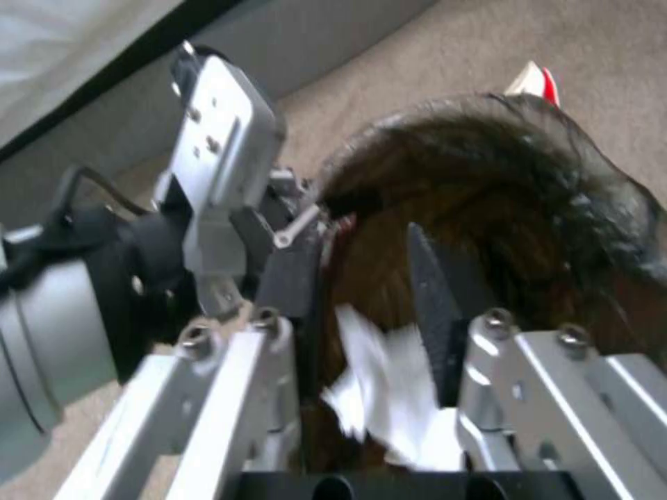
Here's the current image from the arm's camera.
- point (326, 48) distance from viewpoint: 0.83 m
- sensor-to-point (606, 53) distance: 0.70 m
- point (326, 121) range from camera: 0.82 m
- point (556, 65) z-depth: 0.72 m
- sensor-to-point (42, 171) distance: 0.82 m
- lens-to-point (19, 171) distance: 0.80 m
